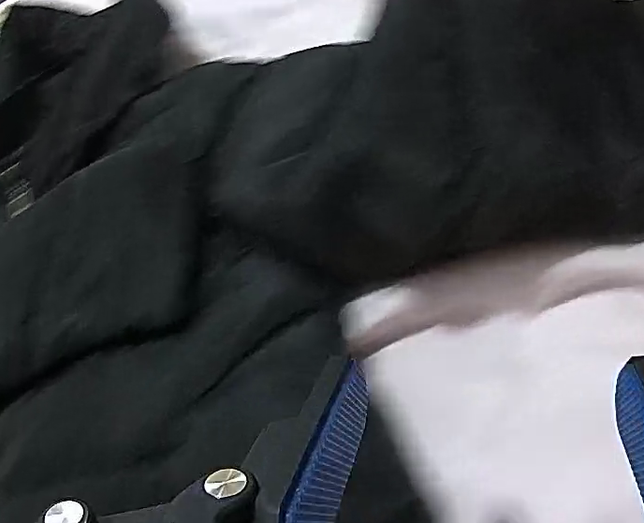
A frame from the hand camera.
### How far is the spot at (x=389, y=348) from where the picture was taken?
0.227 metres

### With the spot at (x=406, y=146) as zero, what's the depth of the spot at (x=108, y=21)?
0.195 metres

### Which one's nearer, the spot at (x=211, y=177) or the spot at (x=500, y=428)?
The spot at (x=500, y=428)

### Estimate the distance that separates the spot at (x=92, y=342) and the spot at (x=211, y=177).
0.106 metres

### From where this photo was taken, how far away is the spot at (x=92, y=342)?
0.273 metres

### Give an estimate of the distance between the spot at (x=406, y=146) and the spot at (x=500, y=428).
0.111 metres

